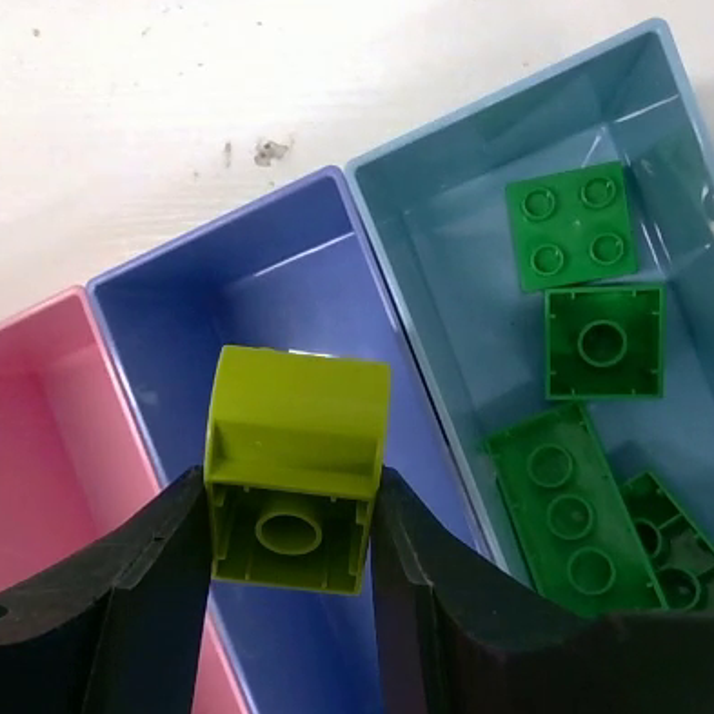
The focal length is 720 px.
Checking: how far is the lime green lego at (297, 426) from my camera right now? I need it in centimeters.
12 cm.

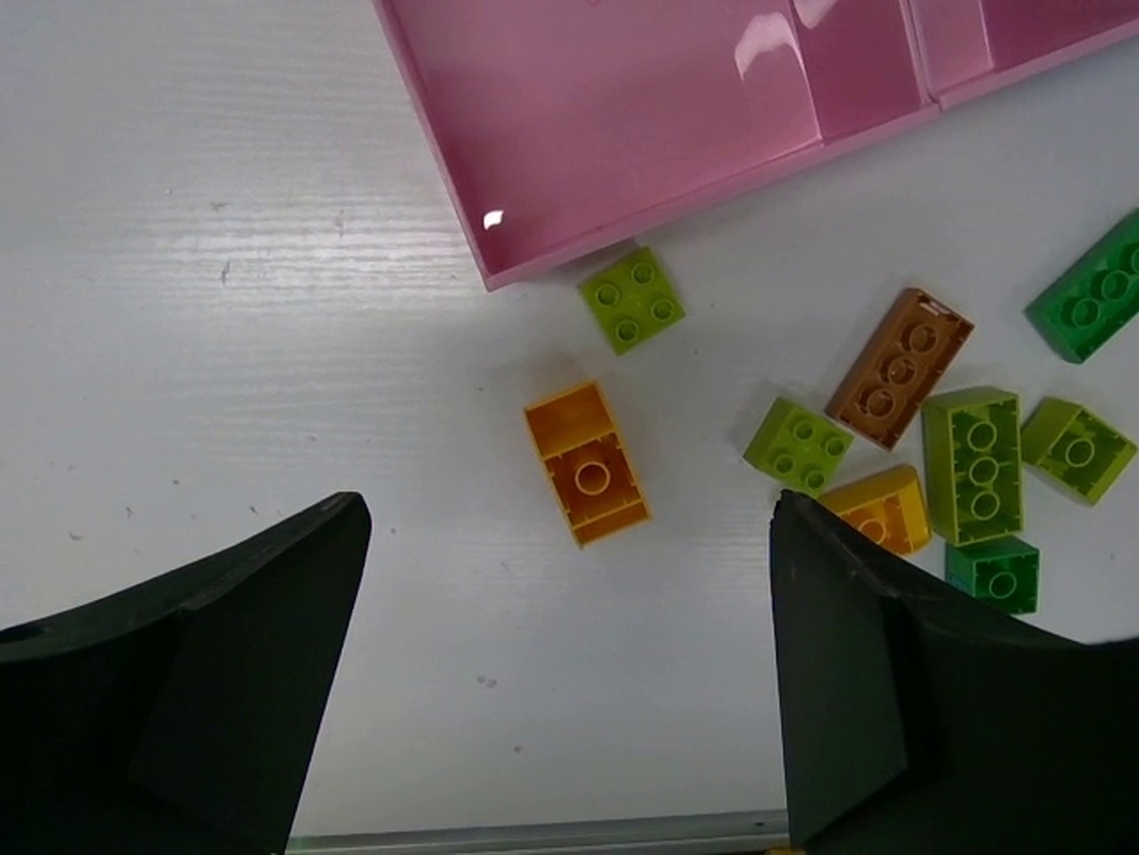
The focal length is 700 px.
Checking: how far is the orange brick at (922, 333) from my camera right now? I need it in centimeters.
30 cm.

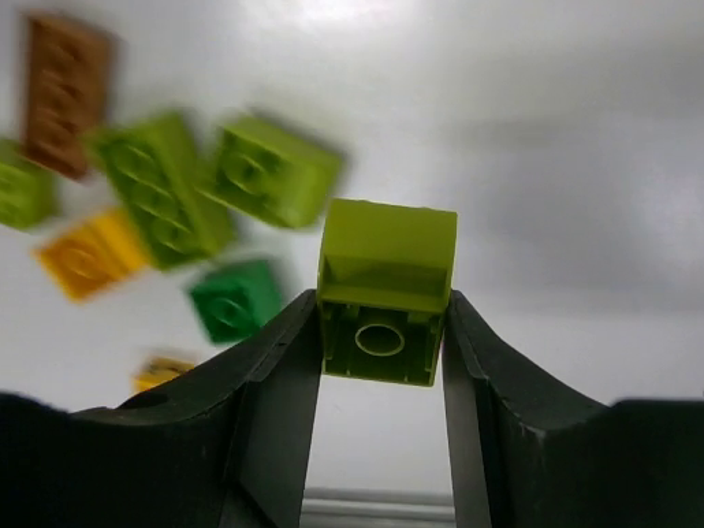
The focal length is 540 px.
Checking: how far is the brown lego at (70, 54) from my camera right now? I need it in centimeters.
21 cm.

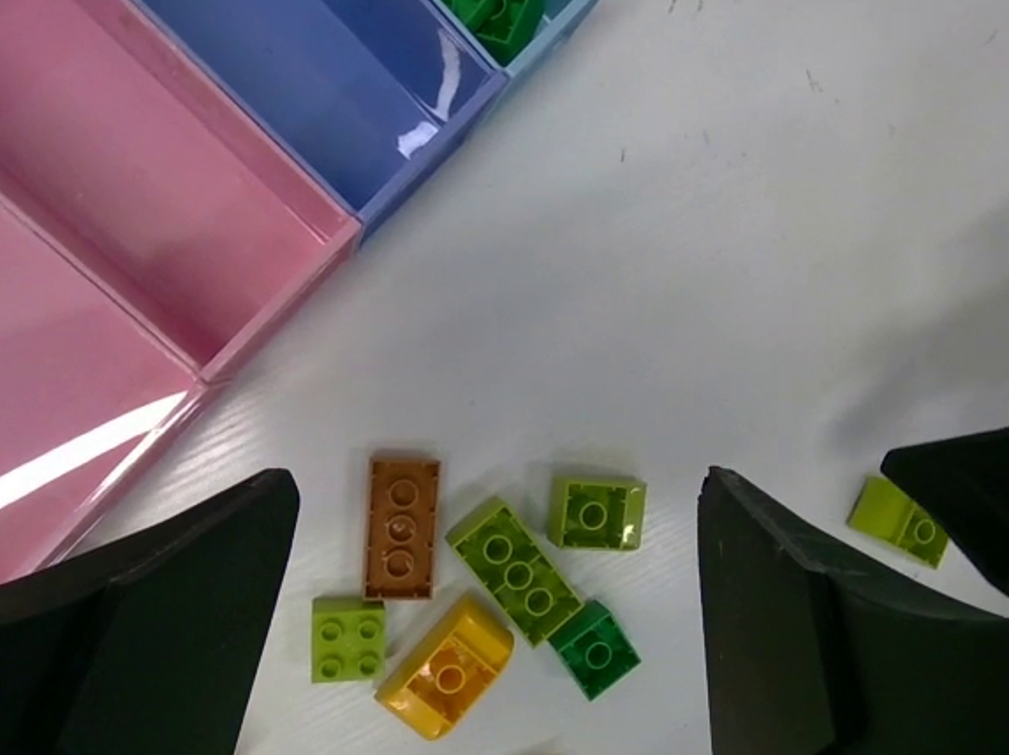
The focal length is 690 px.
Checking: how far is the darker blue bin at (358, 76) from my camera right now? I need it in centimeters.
30 cm.

